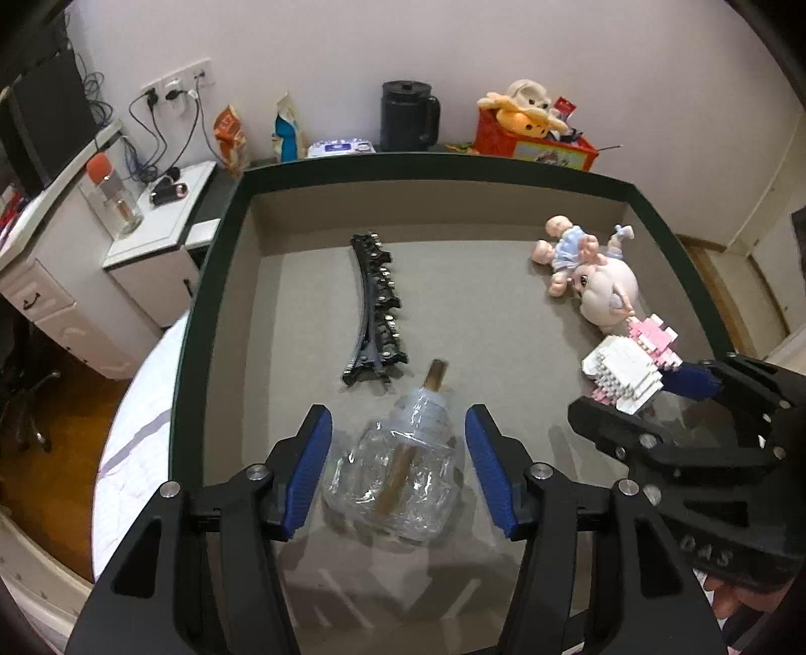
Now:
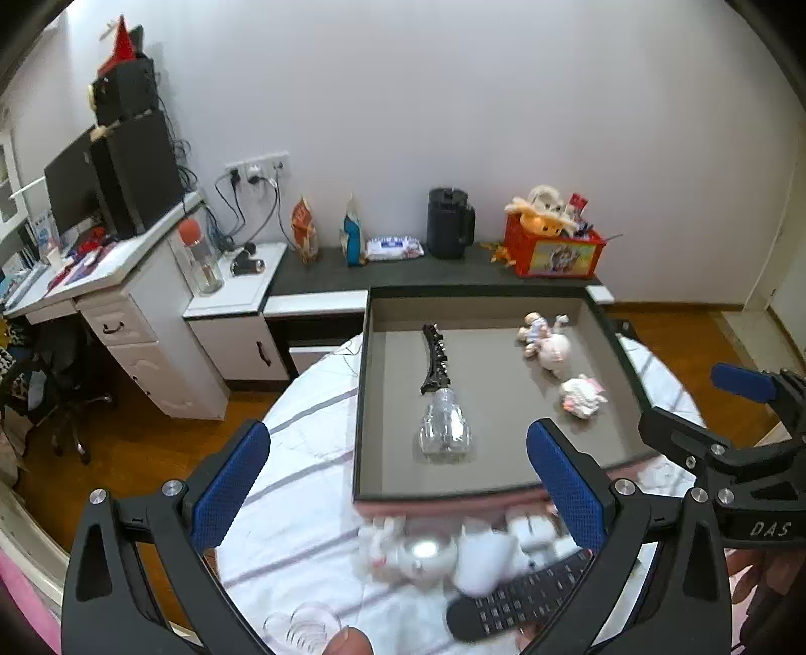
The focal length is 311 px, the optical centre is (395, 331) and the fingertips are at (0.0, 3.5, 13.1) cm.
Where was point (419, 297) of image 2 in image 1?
[342, 182]
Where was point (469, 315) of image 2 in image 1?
[437, 219]
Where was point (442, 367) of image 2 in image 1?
[387, 324]
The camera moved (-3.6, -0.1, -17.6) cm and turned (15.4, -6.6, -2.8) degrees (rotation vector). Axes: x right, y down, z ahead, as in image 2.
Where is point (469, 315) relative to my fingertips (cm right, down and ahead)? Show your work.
Same point in image 1: (437, 219)
Lens distortion: too large to triangulate
Estimated depth ≈ 37.3 cm
Right of the camera = (x − centre x) × depth / focal length = (469 − 395) × 37.3 / 311 = 8.9 cm
Down from the camera = (y − centre y) × depth / focal length = (315 − 331) × 37.3 / 311 = -1.9 cm
From the fingertips = (right, down, depth) − fingertips = (8.9, -1.9, 37.3) − (0.0, 3.5, 13.1) = (8.9, -5.4, 24.2) cm
Between the fingers? no
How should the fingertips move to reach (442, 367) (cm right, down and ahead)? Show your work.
Same point in image 1: (387, 324)
Lens distortion: small
Without the rotation = (387, 324) rotated by (-15.4, 6.6, 2.8) degrees = (422, 410)
Shift in y = 410 − 367 = 43 px
Pixels from centre = 410 − 331 = 79 px
Depth = (focal length × move down − pixels from centre × move ahead) / shift = (311 × (-0.1) − 79 × (-17.6)) / 43 = (-31.1 − (-1390.4)) / 43 = 1359.3 / 43 = 31.6 cm
Right of the camera = (x − centre x) × depth / focal length = (442 − 395) × 31.6 / 311 = 4.8 cm
Down from the camera = (y − centre y) × depth / focal length = (367 − 331) × 31.6 / 311 = 3.7 cm
From the fingertips = (right, down, depth) − fingertips = (4.8, 3.7, 31.6) − (0.0, 3.5, 13.1) = (4.8, 0.2, 18.5) cm
Between the fingers? no
